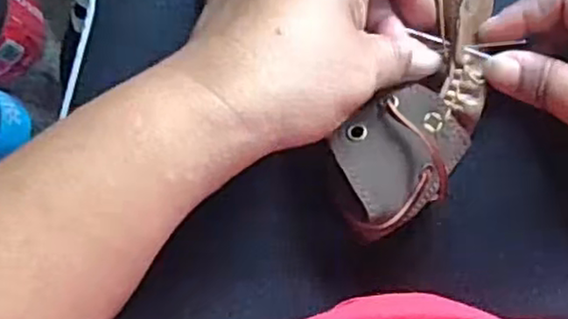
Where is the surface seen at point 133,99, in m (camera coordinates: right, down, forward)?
(-0.049, -0.021, 0.245)

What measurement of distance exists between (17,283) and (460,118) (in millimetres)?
189

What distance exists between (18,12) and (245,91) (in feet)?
1.381

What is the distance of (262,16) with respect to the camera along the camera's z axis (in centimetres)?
25.4

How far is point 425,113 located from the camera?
0.302 metres

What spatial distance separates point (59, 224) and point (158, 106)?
48mm

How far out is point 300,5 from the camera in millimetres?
253

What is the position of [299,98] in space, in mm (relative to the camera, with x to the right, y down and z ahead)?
(6, -22, 247)

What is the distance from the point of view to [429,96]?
304mm

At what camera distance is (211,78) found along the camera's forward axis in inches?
9.66

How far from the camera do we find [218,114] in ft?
0.784

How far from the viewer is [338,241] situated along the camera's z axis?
0.325 metres

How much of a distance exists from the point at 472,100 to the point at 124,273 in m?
0.165

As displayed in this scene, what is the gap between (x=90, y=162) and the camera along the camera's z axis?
22.8cm

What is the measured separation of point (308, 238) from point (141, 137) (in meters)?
0.115

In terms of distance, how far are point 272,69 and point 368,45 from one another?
0.161 ft

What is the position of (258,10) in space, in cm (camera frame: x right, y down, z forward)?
(-0.8, -5.5, 25.7)

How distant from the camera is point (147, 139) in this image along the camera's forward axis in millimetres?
233
